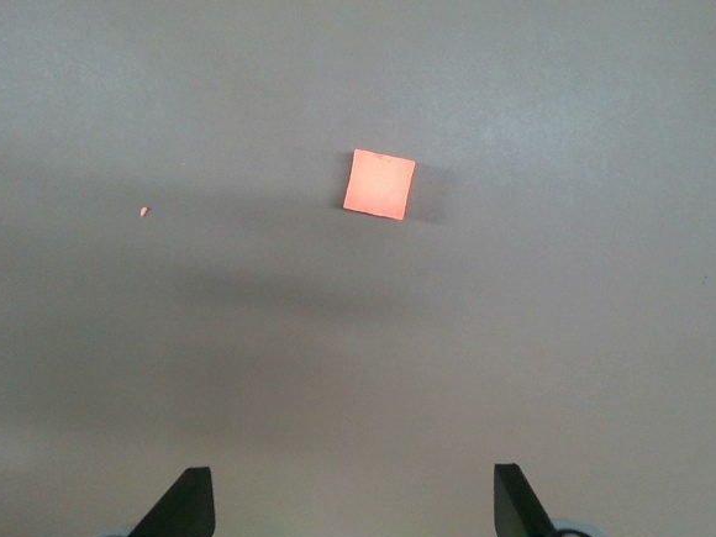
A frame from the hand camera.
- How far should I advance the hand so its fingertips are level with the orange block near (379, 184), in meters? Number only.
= 0.342
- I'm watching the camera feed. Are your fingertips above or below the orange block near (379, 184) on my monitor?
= below
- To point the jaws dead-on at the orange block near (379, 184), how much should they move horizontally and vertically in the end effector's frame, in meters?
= 0.008 to the right, then 0.137 up
